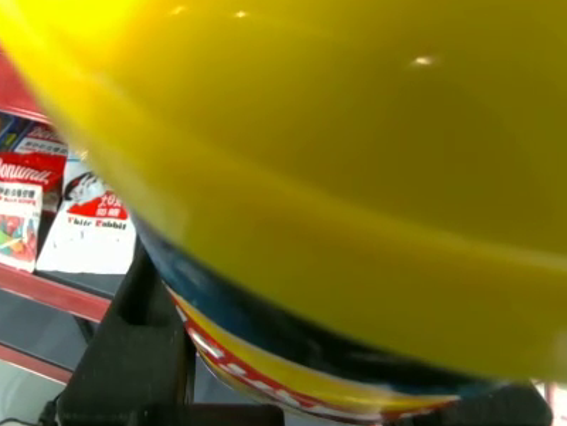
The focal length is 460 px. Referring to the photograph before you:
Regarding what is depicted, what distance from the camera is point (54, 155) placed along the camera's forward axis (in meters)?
0.65

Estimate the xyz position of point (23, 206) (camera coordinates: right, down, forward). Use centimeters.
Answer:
(-36.3, -0.8, 61.3)

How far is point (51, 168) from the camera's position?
0.64m

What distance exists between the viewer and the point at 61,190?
2.070ft

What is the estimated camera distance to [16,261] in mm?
601

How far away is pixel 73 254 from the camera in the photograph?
599 millimetres

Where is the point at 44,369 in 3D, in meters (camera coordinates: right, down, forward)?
(-0.497, 0.327, 0.925)

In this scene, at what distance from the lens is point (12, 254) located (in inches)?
23.70

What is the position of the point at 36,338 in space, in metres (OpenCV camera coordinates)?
(-0.527, 0.268, 0.945)

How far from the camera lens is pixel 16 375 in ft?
3.28

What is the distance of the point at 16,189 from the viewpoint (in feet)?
2.03

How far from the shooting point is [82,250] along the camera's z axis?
60.0cm
